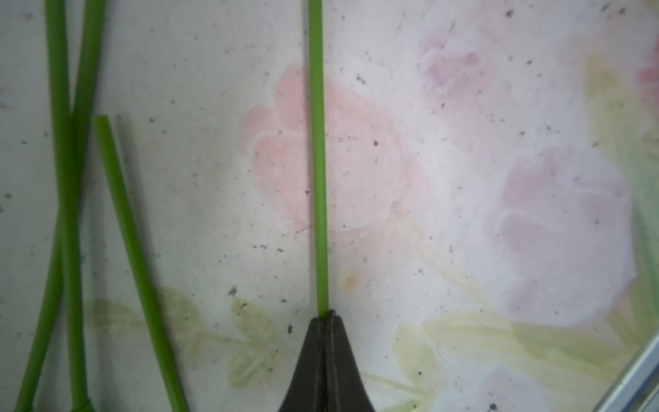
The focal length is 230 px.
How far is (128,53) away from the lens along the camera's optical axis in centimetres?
8.4

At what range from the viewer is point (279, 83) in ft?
0.28

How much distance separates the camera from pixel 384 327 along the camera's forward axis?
10.2 centimetres

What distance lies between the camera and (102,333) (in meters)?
0.10

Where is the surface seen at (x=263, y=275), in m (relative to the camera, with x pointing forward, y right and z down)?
(0.097, -0.026, 0.029)

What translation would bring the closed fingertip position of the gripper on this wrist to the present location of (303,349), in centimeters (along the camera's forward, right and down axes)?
(-2.0, -0.7, -0.5)

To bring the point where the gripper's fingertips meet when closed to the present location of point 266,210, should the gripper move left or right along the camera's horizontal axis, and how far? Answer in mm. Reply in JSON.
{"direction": "left", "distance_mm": 23}

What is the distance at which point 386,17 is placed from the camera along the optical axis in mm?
85

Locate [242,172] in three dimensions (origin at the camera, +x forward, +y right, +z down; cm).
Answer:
(9.1, -3.2, -1.0)

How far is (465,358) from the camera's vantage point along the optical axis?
0.344 feet

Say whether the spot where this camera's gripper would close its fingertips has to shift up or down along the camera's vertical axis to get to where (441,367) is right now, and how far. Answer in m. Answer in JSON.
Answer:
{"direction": "down", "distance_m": 0.021}

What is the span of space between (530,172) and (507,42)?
48 mm

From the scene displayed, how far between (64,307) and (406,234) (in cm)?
14.5

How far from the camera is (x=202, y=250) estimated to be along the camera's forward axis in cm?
9.5

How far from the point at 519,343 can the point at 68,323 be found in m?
0.19

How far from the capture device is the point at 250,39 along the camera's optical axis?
8.4 centimetres

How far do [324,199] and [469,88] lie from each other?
0.225ft

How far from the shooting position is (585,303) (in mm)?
103

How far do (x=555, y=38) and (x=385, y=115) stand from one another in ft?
0.23

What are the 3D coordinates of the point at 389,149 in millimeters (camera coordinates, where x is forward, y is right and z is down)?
(91, 26, -19)

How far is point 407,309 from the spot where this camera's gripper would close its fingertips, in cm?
3.7

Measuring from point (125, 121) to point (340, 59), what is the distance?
0.08 m
